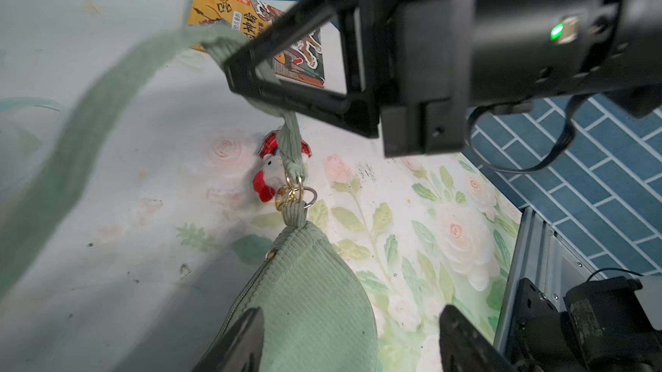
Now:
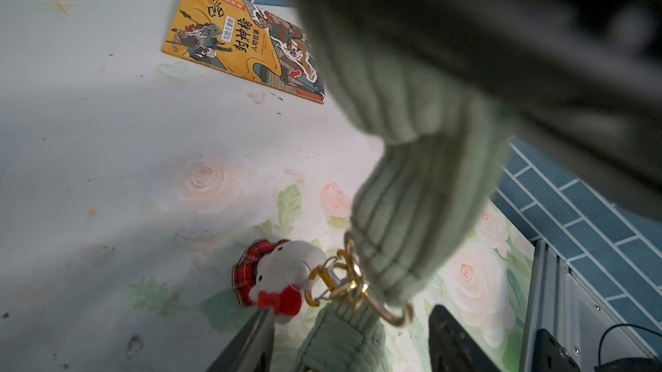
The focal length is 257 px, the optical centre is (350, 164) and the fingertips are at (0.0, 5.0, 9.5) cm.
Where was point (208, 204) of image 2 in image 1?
[230, 170]
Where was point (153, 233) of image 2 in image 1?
[189, 191]
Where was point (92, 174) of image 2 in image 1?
[138, 146]
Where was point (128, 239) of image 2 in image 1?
[171, 195]
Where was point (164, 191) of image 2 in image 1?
[195, 159]
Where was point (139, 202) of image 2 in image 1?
[176, 167]
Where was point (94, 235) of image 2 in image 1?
[145, 191]
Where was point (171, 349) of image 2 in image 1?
[211, 275]
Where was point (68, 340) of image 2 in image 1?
[136, 264]
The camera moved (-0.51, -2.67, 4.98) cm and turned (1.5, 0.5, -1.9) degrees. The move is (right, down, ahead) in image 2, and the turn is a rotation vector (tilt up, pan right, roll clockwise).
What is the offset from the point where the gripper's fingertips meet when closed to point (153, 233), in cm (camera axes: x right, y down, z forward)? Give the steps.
Same point in image 1: (189, 191)
Lens distortion: small
With the camera's turn undone = (189, 191) rotated by (-1.5, -0.5, 1.9) degrees = (184, 193)
Shift in y = 193 - 233 = -40 px
Pixels from centre = 193 - 164 = 29 px
Depth = (focal length × move down - pixels from centre × move ahead) / shift = (257 × (-2.67) - 29 × 4.98) / (-40) = (-686.19 - 144.42) / (-40) = -830.61 / (-40) = 20.8 cm
Right of the camera ≈ -16.0 cm
Down from the camera ≈ 5.2 cm
Offset = (right, down, depth) - fingertips = (-16.0, 5.2, 20.8) - (0.0, 5.0, 9.5) = (-16.0, 0.2, 11.3) cm
Would the fingertips close on that exact spot? no
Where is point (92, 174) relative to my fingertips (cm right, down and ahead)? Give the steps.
Same point in image 1: (138, 146)
Lens distortion: small
With the camera's turn undone = (138, 146) rotated by (-1.5, -0.5, 1.9) degrees = (135, 146)
Shift in x = 135 - 92 = 43 px
Pixels from centre = 135 - 350 = -215 px
Depth = (focal length × move right - pixels from centre × move ahead) / shift = (257 × (-0.51) - (-215) × 4.98) / 43 = (-131.07 - (-1070.7)) / 43 = 939.63 / 43 = 21.9 cm
Right of the camera = (x - centre x) × depth / focal length = (92 - 350) × 21.9 / 257 = -22.0 cm
Down from the camera = (y - centre y) × depth / focal length = (174 - 164) × 21.9 / 257 = 0.9 cm
Offset = (right, down, depth) - fingertips = (-22.0, 0.9, 21.9) - (0.0, 5.0, 9.5) = (-22.0, -4.1, 12.4) cm
Would the fingertips close on that exact spot? no
